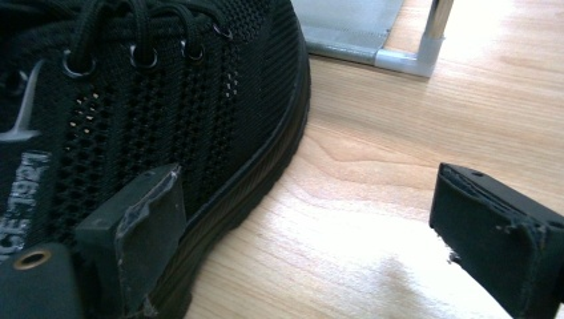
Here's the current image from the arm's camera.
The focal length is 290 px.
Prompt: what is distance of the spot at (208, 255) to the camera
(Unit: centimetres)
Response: Close to 14.0 cm.

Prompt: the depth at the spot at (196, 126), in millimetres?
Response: 112 mm, roughly.

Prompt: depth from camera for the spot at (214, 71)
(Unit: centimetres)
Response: It's about 12.0 cm away.

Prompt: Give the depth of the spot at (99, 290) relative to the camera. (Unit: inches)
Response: Depth: 2.2 in.

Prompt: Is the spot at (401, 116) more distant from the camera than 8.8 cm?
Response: Yes

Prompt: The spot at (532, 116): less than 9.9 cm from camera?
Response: No

